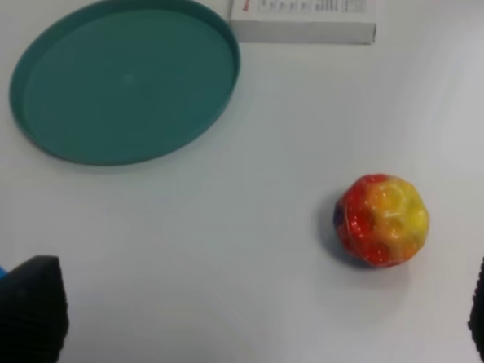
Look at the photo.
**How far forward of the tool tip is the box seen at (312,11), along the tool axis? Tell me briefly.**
Around 440 mm forward.

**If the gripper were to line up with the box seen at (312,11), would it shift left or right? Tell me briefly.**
Looks like right.

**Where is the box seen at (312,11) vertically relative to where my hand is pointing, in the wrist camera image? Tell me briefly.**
A correction of 23 mm up.

